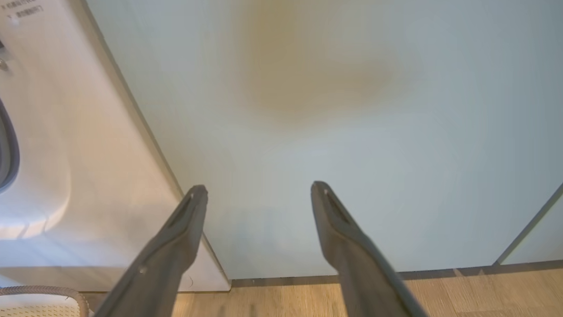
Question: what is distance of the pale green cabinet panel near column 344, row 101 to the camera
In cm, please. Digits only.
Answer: 21.3

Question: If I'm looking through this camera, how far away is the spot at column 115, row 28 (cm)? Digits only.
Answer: 16.3

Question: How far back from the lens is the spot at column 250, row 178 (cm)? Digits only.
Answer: 26.5

